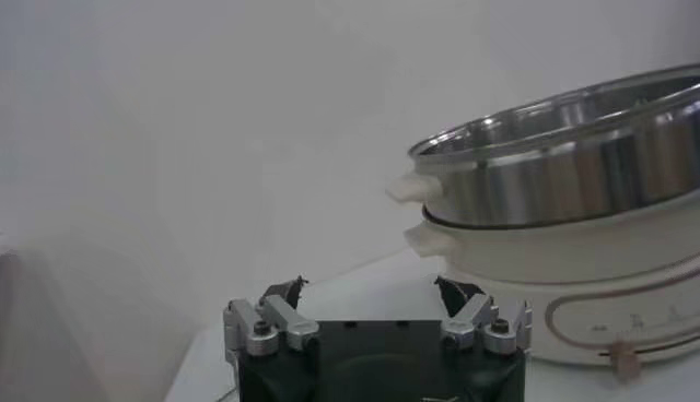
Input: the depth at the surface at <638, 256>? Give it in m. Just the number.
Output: 0.271
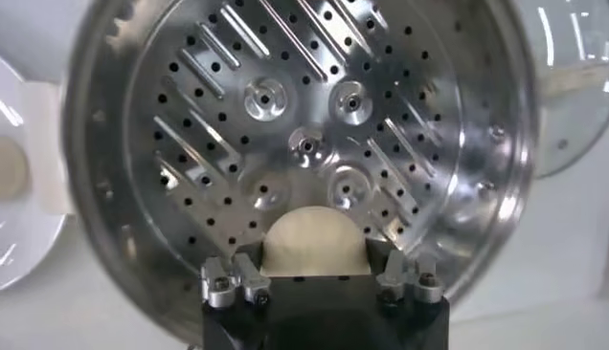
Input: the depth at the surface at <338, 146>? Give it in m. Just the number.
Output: 0.267
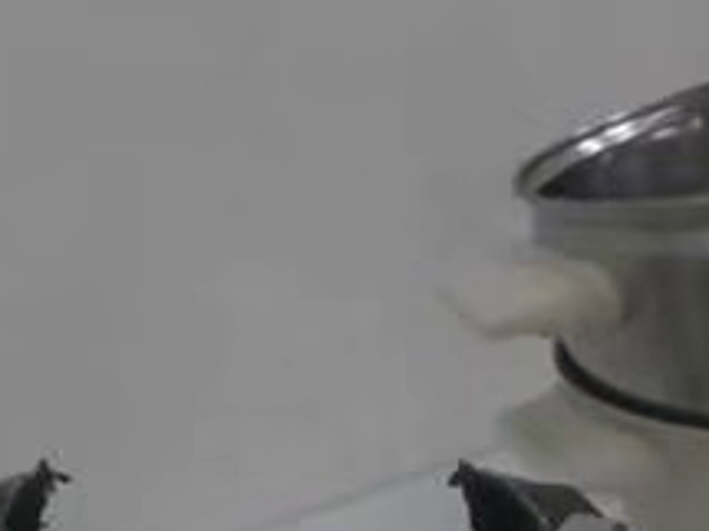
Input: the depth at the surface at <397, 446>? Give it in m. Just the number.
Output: 0.730
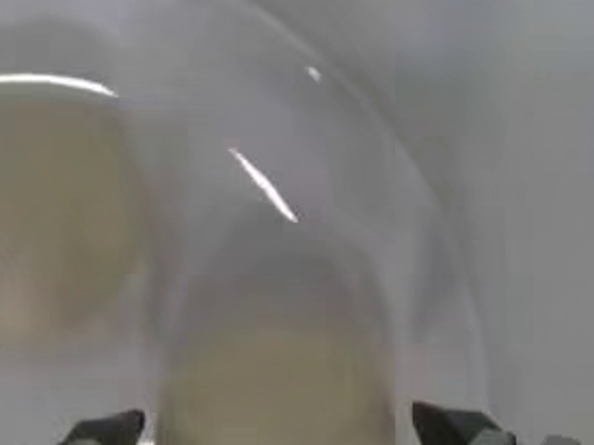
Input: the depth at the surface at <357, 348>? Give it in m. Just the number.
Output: 0.256
